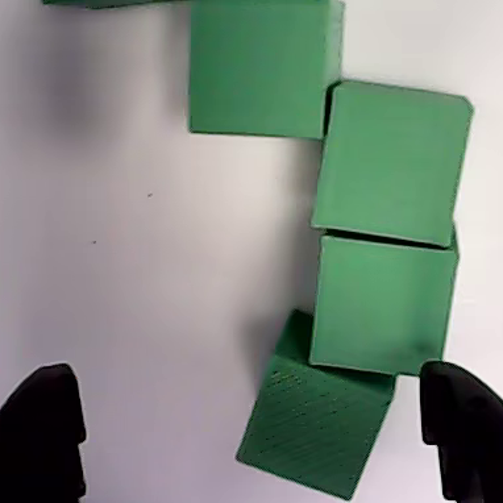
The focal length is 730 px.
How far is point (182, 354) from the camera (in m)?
0.134
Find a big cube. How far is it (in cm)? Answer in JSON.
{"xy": [397, 140], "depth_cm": 10.6}
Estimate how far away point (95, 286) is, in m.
0.131
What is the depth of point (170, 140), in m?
0.124
